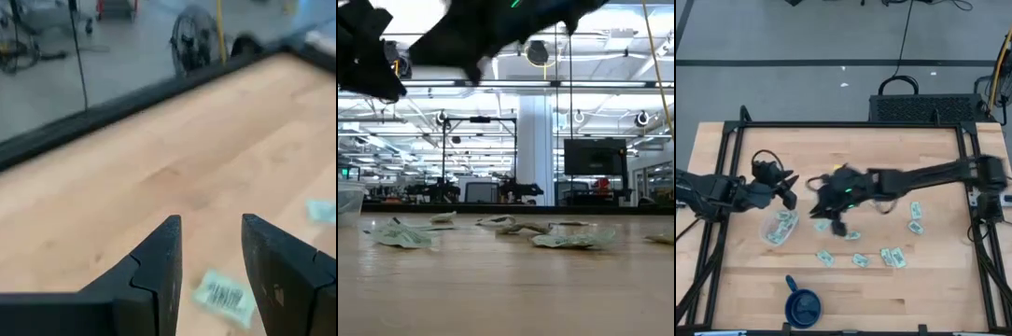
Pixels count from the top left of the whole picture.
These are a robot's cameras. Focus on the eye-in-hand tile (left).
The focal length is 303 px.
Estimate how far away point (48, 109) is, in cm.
189.3
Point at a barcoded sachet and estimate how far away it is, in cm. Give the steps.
Location: (225, 298)
Endpoints: (200, 284), (254, 311)
Span in pixels = sqrt((254 - 200)**2 + (311 - 284)**2) = 60 px
True span ~ 5.4 cm
Depth = focal length * true span / span in pixels = 303 * 5.4 / 60 = 27.3 cm
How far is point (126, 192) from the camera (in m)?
0.36
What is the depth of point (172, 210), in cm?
34.3
